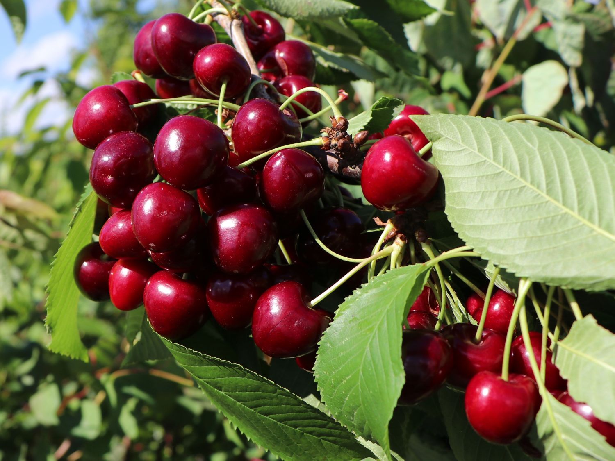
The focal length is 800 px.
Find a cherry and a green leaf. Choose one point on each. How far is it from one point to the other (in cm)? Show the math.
Cherry: pixel (287, 321), depth: about 25.5 cm
Green leaf: pixel (367, 353), depth: about 24.0 cm
Difference across the image: about 2.6 cm
Depth difference = 25.5 - 24.0 = 1.5 cm
Total distance = sqrt(difference across the image^2 + depth difference^2) = sqrt(2.6^2 + 1.5^2) = 3.0 cm
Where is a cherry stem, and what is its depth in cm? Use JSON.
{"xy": [547, 123], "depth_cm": 26.4}
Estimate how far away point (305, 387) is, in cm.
30.5
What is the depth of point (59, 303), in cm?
32.0
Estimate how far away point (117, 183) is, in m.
0.273
